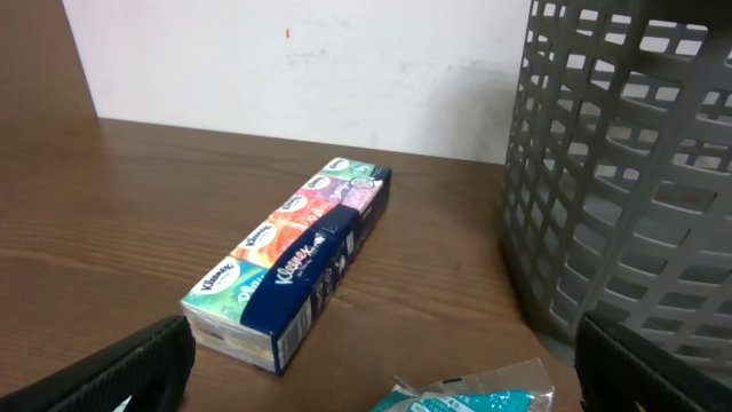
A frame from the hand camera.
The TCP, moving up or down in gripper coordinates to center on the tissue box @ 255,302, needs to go 97 millimetres down.
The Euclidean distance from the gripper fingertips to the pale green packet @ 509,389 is 125 millimetres.
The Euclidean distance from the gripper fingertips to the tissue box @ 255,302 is 177 millimetres.
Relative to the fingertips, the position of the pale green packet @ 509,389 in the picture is lower.
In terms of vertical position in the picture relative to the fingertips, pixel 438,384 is further down.
